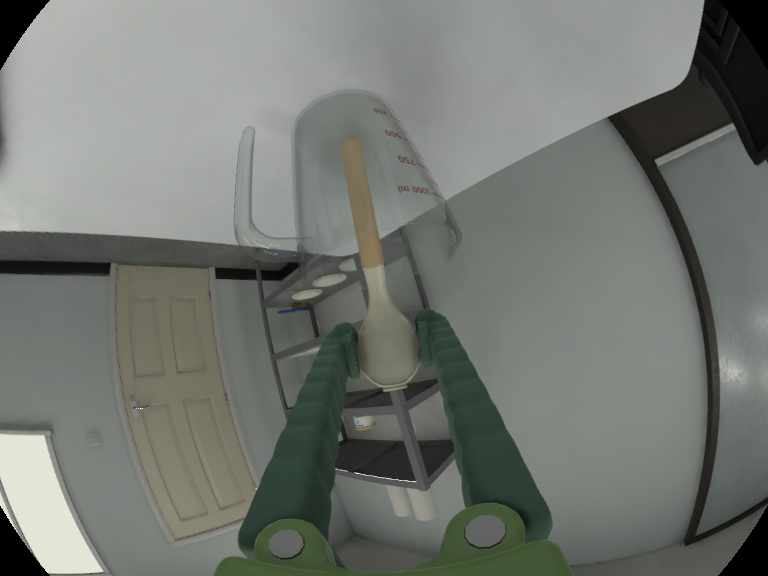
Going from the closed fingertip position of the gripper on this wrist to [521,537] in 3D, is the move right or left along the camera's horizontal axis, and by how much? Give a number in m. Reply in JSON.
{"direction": "right", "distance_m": 0.025}

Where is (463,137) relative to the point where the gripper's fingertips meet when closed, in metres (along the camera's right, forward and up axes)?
(0.091, 0.042, 0.224)

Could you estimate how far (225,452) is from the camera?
142.8 cm

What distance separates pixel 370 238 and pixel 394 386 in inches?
4.72

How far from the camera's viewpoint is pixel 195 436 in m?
1.317

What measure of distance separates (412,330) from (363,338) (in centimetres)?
4.1

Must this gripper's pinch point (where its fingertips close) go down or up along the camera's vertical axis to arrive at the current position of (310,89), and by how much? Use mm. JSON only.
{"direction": "up", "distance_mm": 206}

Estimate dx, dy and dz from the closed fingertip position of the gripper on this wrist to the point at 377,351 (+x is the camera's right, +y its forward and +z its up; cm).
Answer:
(-0.9, -1.6, -0.6)

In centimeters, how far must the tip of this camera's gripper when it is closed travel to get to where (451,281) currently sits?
115.6

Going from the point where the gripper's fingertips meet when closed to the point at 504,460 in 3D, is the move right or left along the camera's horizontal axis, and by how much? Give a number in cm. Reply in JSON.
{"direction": "right", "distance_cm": 3.2}

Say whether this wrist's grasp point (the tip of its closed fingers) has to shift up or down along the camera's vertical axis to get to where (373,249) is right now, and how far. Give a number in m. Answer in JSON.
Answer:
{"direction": "up", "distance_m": 0.076}

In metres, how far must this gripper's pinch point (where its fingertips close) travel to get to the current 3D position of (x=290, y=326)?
2.237

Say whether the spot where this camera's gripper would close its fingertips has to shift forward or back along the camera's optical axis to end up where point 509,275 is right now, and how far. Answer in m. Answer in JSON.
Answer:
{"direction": "forward", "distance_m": 0.912}

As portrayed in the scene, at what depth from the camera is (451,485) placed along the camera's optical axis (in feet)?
4.146

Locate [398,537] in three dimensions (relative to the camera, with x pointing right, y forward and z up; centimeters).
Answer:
(11.8, 148.5, -202.8)

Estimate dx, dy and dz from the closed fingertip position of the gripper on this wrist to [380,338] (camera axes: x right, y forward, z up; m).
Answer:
(-0.006, -0.012, 0.004)

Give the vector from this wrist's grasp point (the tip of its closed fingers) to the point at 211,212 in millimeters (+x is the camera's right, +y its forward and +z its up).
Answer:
(-215, 41, 138)

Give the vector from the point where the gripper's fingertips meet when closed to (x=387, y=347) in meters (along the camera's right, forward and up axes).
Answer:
(0.000, -0.016, -0.003)

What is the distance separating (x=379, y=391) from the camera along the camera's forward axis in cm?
157.1
